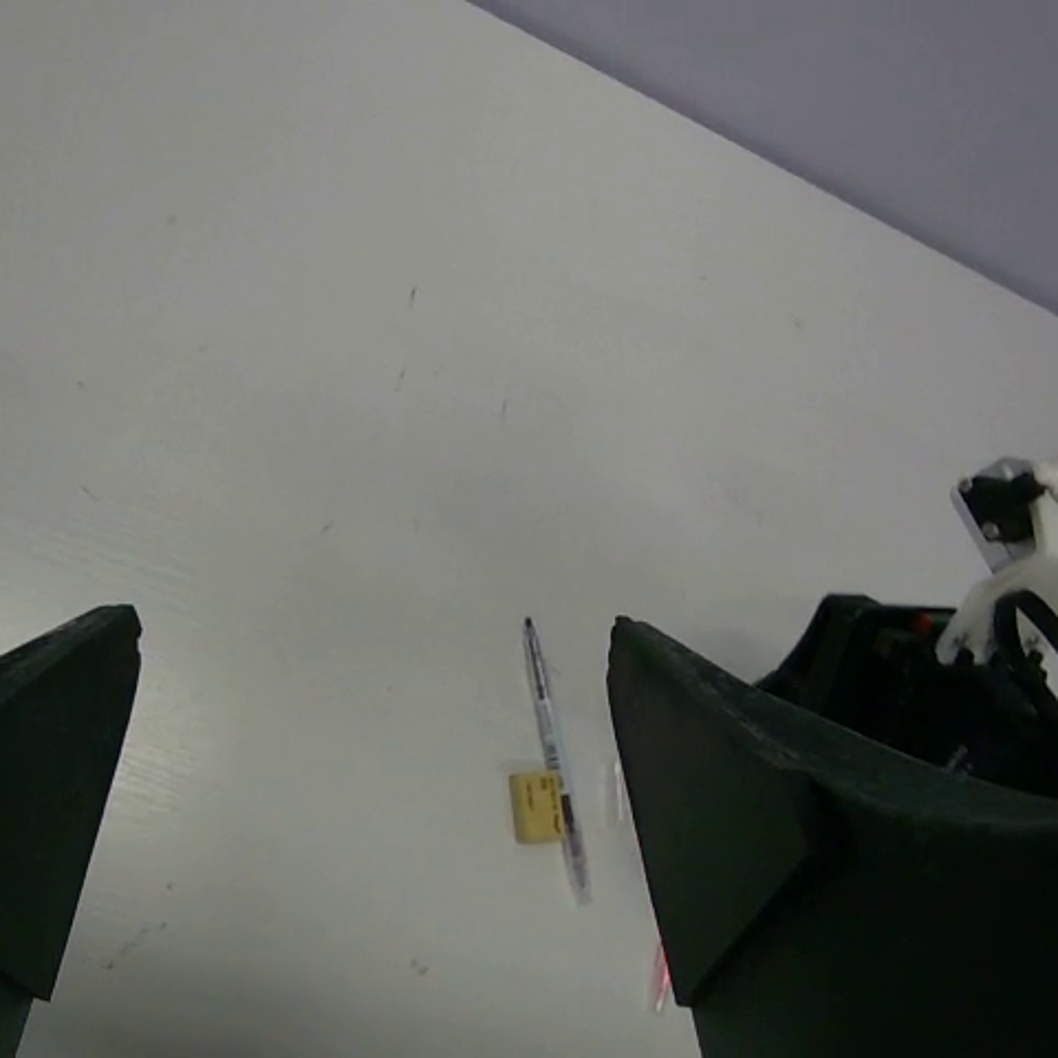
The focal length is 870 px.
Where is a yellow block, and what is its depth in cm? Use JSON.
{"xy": [532, 787], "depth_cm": 42.3}
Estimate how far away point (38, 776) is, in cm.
11.1
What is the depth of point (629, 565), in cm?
49.7
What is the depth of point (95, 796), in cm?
13.2
